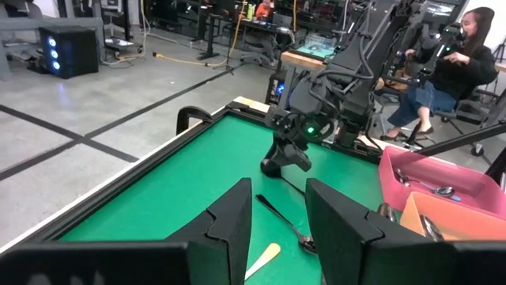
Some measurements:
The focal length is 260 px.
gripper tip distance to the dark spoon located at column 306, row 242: 34.4 centimetres
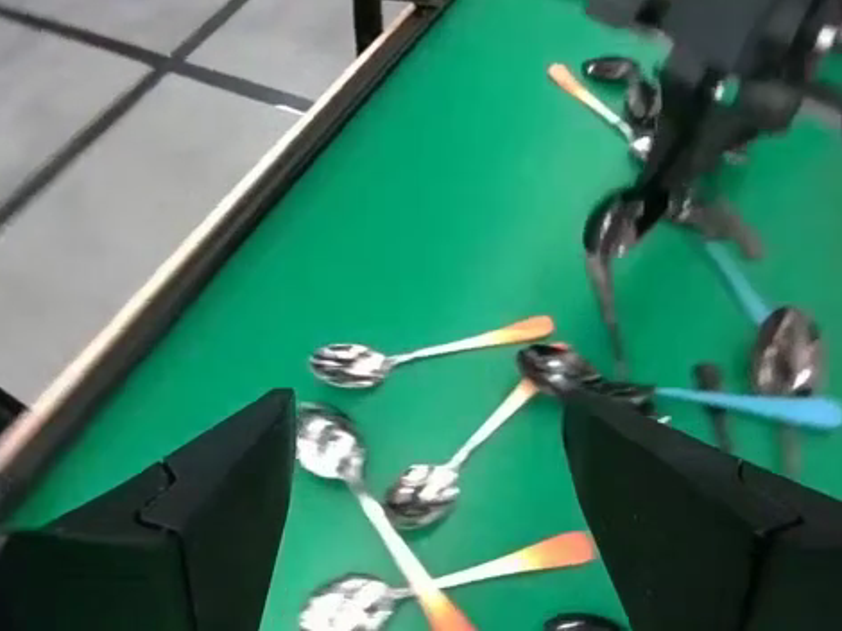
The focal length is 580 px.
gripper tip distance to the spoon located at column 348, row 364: 27.7 centimetres
